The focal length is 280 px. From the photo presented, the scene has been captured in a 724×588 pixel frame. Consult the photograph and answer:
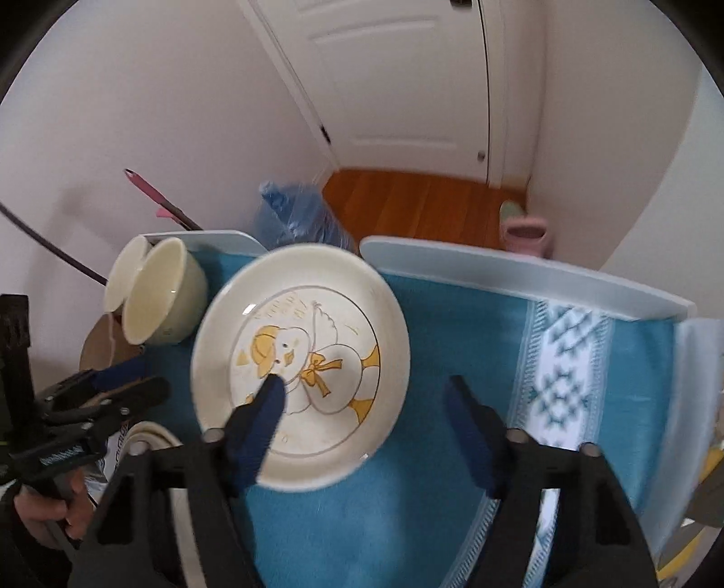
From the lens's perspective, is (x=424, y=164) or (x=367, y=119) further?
(x=424, y=164)

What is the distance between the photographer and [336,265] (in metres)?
0.216

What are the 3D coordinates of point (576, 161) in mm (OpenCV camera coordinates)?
(438, -302, 394)

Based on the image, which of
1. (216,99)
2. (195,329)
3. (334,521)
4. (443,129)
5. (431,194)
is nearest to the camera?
(334,521)

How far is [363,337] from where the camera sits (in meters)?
0.207

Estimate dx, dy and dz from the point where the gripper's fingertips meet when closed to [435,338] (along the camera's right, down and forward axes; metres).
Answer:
(0.049, -0.014, 0.065)

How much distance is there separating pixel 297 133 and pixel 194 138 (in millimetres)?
593

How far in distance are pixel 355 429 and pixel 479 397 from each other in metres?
0.089

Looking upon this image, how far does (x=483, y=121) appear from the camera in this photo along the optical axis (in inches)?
35.73

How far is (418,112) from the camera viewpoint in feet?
3.236

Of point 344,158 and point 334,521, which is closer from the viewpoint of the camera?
point 334,521

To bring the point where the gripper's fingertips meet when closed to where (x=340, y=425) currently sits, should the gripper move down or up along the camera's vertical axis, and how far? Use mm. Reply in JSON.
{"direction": "down", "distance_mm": 50}

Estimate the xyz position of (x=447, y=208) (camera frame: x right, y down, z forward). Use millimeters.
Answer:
(376, -449, 1178)

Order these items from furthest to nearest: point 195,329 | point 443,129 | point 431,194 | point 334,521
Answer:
1. point 431,194
2. point 443,129
3. point 195,329
4. point 334,521

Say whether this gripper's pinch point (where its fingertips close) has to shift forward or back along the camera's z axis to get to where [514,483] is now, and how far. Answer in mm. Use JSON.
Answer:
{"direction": "back", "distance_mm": 74}

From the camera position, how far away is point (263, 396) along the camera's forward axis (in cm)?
9.8

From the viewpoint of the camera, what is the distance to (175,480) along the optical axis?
0.199ft

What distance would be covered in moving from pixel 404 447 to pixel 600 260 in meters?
0.392

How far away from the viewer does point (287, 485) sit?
0.493 feet

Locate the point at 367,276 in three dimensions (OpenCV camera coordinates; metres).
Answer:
(0.002, -0.021, 0.195)

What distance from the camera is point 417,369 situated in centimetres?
19.0

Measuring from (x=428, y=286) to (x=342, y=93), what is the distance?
1.231 m

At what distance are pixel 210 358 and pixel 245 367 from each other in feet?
0.114

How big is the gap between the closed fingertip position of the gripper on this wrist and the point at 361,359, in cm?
7.3

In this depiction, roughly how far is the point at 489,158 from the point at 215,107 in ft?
3.910

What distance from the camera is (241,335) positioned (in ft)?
0.790

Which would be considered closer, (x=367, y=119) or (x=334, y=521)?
(x=334, y=521)
